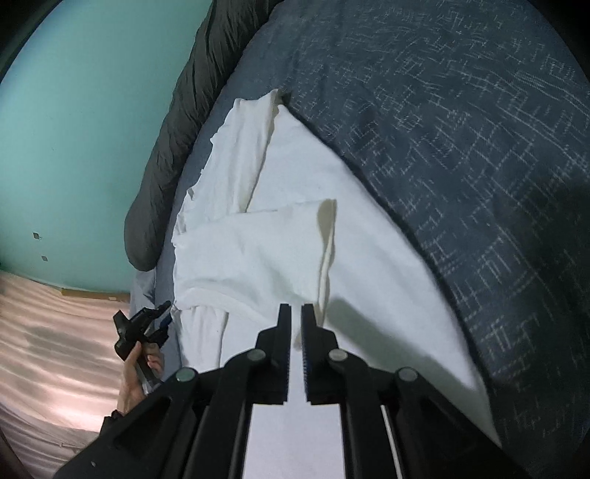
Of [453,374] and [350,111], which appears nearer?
[453,374]

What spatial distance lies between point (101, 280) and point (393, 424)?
222.1cm

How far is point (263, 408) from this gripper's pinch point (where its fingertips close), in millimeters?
113

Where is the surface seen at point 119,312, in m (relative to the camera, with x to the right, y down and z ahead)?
(-0.394, 0.140, 0.383)

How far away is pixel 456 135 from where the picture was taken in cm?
7.7

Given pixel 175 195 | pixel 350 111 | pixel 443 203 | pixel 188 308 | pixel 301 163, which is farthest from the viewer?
pixel 175 195

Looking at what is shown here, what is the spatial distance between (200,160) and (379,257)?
63.5 centimetres

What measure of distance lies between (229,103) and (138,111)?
0.69 m

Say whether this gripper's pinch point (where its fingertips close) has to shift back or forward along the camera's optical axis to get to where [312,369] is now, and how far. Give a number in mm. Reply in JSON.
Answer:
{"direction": "back", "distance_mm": 56}

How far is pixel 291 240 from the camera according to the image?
0.16 metres

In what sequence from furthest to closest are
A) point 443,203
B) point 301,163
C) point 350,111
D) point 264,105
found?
point 264,105 > point 301,163 > point 350,111 > point 443,203

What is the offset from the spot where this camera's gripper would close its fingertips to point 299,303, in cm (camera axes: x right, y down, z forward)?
(0.2, -0.2, 1.5)

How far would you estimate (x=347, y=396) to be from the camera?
0.180ft

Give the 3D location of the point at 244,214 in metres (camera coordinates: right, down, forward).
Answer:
(-0.050, -0.036, 0.222)

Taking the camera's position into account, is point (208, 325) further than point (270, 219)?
Yes

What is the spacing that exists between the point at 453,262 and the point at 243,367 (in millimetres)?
93

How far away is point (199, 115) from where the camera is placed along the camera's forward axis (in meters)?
0.66

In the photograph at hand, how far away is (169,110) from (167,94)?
5.20 inches

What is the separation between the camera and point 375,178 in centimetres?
12.4

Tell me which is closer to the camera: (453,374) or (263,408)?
(453,374)

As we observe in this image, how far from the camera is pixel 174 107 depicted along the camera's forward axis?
0.68 m

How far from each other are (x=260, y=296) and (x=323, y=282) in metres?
0.07

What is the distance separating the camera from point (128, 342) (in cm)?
33.1

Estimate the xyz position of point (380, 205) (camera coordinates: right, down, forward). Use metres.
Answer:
(0.049, -0.025, 0.119)

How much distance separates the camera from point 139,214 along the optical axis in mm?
917

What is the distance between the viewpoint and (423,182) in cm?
9.6

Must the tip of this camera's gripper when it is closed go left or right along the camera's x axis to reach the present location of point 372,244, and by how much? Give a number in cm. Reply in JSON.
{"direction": "right", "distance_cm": 3.9}
